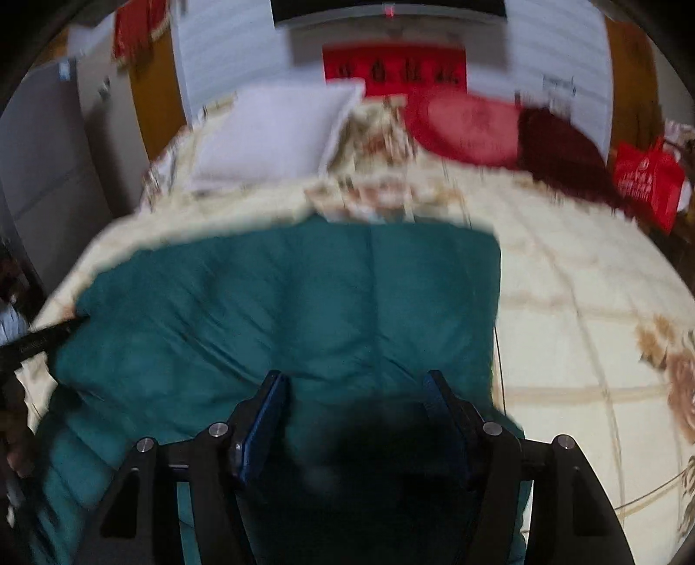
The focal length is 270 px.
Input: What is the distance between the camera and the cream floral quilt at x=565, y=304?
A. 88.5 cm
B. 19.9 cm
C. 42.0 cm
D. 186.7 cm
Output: B. 19.9 cm
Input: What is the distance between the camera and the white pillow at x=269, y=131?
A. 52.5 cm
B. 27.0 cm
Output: A. 52.5 cm
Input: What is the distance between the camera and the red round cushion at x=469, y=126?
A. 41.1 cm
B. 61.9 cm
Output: B. 61.9 cm
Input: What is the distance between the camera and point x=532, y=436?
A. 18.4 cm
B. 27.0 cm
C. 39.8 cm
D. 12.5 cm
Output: D. 12.5 cm
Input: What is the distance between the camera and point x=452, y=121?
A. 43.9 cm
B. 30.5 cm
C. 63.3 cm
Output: C. 63.3 cm
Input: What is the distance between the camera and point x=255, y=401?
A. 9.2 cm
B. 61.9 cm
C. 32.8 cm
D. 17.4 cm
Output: A. 9.2 cm
